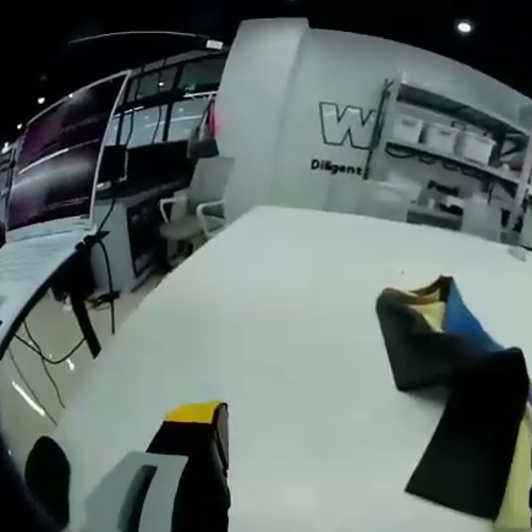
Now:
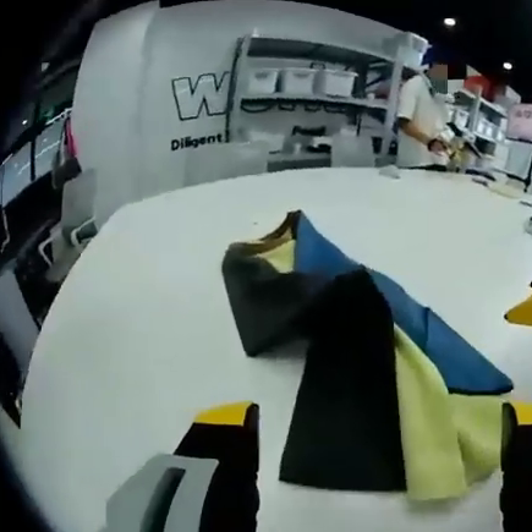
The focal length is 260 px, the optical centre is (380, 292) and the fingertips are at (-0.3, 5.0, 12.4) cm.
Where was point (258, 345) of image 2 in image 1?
[411, 384]
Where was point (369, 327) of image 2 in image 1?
[509, 395]
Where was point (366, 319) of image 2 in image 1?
[508, 392]
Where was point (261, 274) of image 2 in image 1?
[416, 326]
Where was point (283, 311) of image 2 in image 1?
[437, 364]
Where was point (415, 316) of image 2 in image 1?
out of view
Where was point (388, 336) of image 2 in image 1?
[520, 409]
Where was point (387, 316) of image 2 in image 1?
[525, 394]
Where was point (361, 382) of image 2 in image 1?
[486, 434]
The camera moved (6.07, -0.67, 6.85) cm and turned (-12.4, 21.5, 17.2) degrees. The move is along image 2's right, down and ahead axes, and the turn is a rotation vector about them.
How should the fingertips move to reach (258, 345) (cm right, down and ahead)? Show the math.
Same point in image 1: (411, 384)
Lens distortion: too large to triangulate
Depth by eye ~ 21.8 cm
Right of the camera ~ -11.3 cm
Down from the camera ~ 4.9 cm
From the fingertips = (right, down, depth) - fingertips = (-11.3, 4.9, 21.8) - (-0.3, 5.0, 12.4) = (-11.0, -0.1, 9.4) cm
Is that point where the fingertips would close? no
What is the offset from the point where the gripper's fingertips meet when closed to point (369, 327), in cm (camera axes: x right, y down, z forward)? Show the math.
Same point in image 1: (509, 395)
Lens distortion: too large to triangulate
Depth by eye ~ 20.2 cm
Right of the camera = (x - centre x) * depth / focal length = (369 - 380) * 20.2 / 260 = -0.9 cm
Down from the camera = (y - centre y) * depth / focal length = (327 - 292) * 20.2 / 260 = 2.7 cm
From the fingertips = (right, down, depth) - fingertips = (-0.9, 2.7, 20.2) - (-0.3, 5.0, 12.4) = (-0.6, -2.3, 7.8) cm
Is that point where the fingertips would close? no
